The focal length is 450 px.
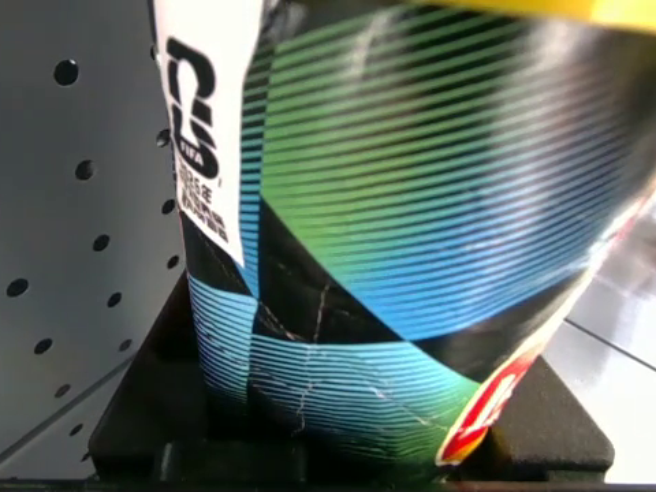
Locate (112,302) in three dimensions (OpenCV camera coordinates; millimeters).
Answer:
(-75, 20, 148)

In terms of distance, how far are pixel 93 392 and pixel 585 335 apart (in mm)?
282

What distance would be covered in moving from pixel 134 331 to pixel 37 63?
0.103 m

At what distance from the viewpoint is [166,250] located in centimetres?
15.8

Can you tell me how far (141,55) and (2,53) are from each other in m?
0.035

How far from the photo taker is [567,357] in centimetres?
27.4

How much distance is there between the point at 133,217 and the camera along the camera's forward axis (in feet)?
0.449

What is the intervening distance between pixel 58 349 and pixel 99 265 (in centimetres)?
3.1

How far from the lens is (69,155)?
0.108m

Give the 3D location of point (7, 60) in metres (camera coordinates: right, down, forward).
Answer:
(-0.066, -0.039, 0.086)

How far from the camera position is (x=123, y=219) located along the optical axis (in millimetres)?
134

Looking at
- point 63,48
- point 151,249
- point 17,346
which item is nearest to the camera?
point 63,48

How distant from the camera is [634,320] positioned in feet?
1.037

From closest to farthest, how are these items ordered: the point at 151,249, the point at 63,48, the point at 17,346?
1. the point at 63,48
2. the point at 17,346
3. the point at 151,249

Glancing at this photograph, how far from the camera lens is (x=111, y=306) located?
0.482 ft

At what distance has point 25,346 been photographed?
12.3 cm

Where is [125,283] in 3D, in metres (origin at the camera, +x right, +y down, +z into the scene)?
(-0.070, 0.013, 0.148)

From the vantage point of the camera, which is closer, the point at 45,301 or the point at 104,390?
the point at 45,301

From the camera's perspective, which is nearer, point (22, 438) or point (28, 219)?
point (28, 219)

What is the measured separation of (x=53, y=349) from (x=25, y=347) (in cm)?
1.1

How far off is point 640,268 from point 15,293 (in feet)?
1.358

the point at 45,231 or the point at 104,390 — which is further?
the point at 104,390

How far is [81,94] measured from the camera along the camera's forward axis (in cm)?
10.3
